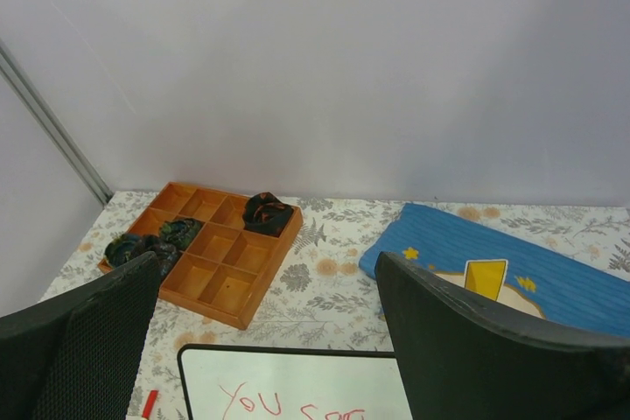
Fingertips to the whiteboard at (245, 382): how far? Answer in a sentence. Distance from the claw tips to the whiteboard at (245, 382) is estimated at 336mm.
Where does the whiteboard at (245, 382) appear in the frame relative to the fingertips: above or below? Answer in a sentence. The whiteboard at (245, 382) appears below the fingertips in the frame.
